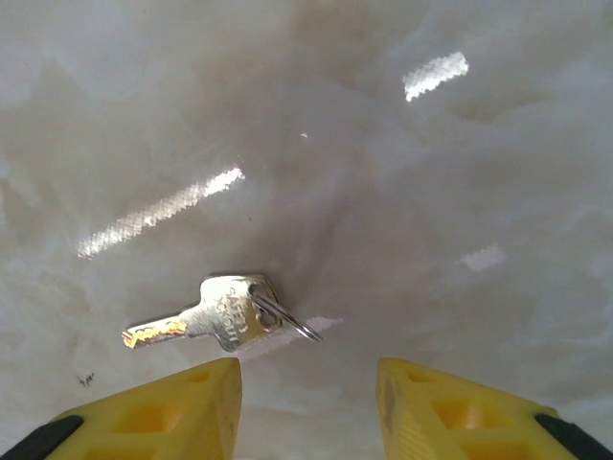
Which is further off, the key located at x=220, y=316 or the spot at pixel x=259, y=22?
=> The key located at x=220, y=316
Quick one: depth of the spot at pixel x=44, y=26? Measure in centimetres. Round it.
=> 9 cm
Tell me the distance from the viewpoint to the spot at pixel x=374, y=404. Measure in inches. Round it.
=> 5 in
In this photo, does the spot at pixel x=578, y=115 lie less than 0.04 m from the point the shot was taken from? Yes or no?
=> No
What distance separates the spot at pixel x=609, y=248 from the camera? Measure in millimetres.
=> 98 mm
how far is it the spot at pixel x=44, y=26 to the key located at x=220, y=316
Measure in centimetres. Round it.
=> 9 cm
